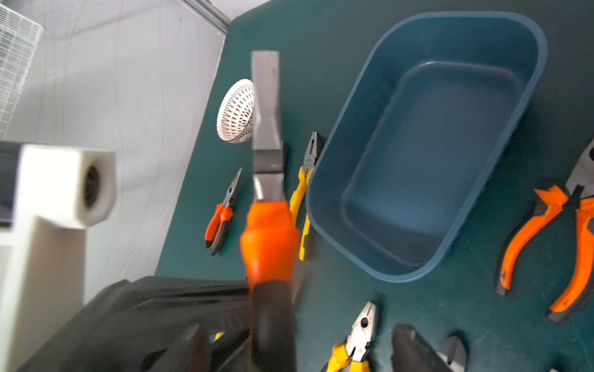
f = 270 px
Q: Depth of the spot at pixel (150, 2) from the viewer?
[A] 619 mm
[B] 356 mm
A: A
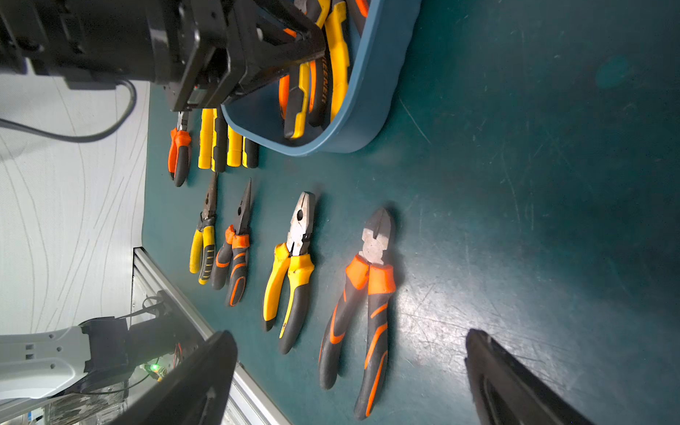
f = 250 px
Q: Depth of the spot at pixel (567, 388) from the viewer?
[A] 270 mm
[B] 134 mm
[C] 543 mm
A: B
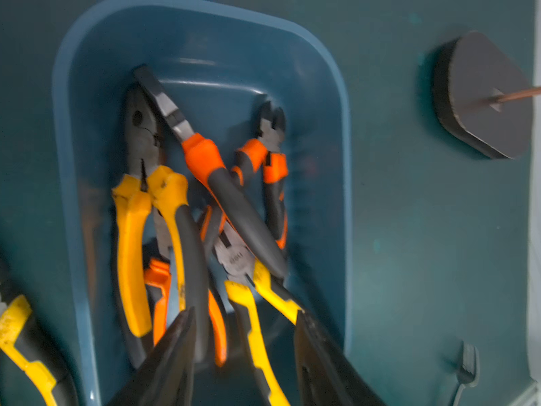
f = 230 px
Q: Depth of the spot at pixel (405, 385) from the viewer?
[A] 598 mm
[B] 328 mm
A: B
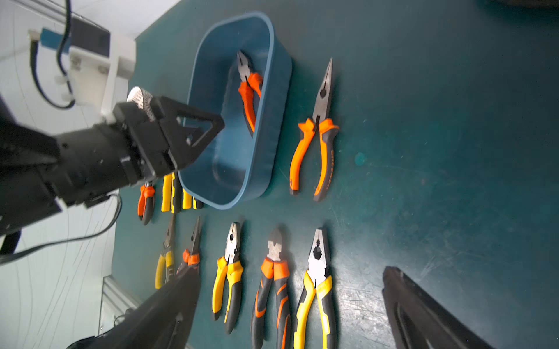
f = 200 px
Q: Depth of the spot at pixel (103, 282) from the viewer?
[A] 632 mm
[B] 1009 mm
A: A
